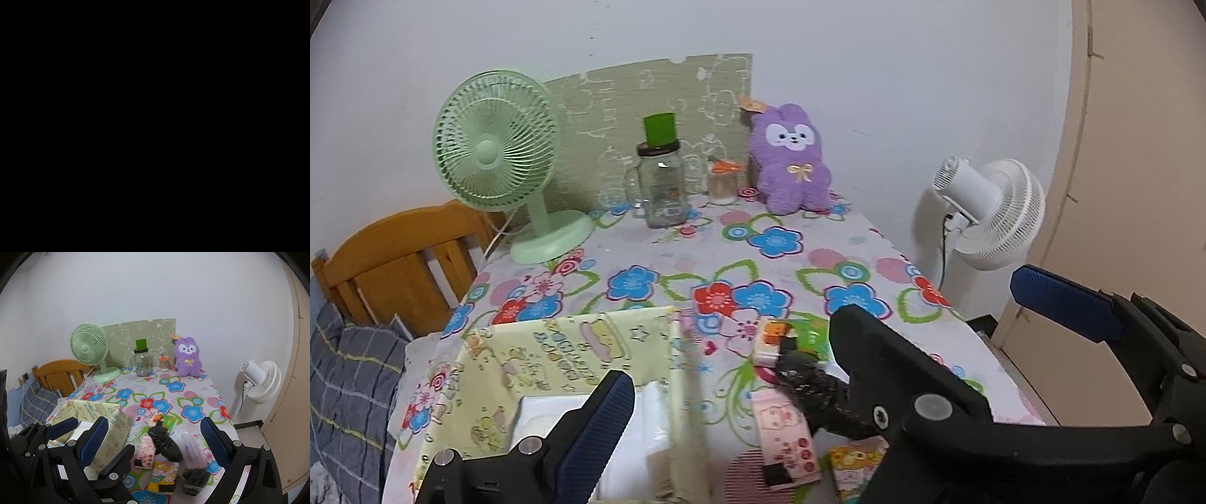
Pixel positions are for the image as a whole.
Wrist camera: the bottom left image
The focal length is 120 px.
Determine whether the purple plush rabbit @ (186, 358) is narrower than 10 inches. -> yes
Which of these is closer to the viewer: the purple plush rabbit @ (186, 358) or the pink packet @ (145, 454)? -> pink packet
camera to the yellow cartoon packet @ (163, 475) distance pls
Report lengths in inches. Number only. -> 7
